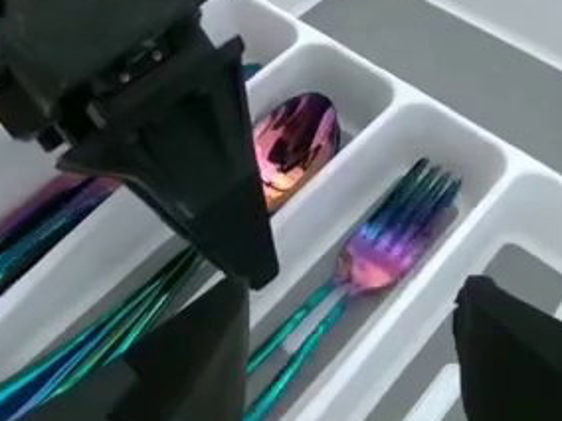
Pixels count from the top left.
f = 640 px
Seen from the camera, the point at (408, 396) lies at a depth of 26.1 centimeters.
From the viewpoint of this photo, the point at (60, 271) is 26.5 centimeters away.
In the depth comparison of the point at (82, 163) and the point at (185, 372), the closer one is the point at (185, 372).
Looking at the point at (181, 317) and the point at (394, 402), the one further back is the point at (394, 402).
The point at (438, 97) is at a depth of 34.7 centimeters.
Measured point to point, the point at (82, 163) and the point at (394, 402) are 15.7 centimeters apart.
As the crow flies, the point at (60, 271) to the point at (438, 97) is 21.3 centimeters.
